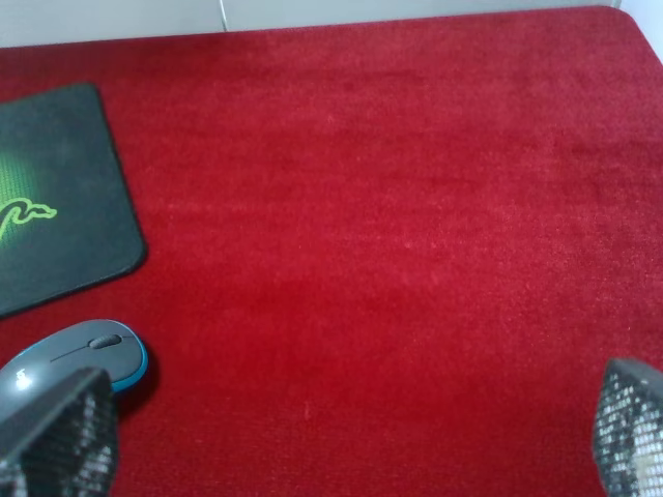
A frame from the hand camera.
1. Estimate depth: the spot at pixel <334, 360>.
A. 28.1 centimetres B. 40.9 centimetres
B.
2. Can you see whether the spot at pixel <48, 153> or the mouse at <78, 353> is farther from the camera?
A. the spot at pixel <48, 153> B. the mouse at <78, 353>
A.
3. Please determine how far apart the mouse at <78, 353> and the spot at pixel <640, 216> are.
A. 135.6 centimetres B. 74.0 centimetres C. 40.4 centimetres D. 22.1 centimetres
C.
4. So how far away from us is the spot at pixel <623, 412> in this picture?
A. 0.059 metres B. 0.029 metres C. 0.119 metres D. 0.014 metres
C.
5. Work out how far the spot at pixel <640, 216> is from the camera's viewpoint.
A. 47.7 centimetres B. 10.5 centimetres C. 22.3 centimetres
A.
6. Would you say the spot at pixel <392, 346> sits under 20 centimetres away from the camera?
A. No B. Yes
A.
